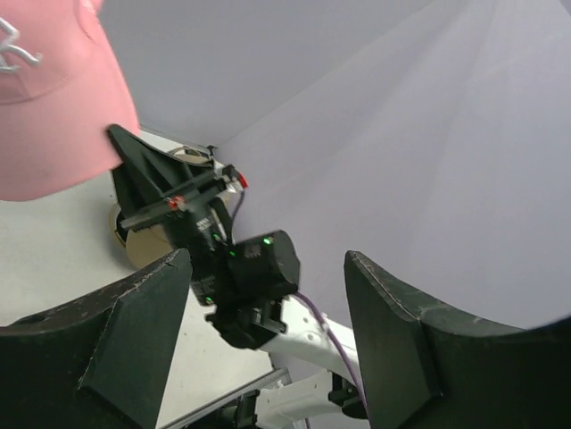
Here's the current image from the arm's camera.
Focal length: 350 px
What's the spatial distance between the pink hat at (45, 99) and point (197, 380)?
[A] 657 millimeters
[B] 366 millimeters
A
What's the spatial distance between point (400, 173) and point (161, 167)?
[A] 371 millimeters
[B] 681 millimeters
B
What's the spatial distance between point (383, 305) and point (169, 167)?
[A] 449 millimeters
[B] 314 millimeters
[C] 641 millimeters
B
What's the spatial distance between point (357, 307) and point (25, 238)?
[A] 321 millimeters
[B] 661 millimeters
B
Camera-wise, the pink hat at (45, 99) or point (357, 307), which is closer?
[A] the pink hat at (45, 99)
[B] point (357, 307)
B
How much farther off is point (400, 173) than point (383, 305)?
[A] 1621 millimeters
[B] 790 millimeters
B
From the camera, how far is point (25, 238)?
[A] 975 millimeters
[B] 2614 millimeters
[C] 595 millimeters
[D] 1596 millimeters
C
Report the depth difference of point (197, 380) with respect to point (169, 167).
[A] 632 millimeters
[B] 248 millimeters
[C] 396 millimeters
C
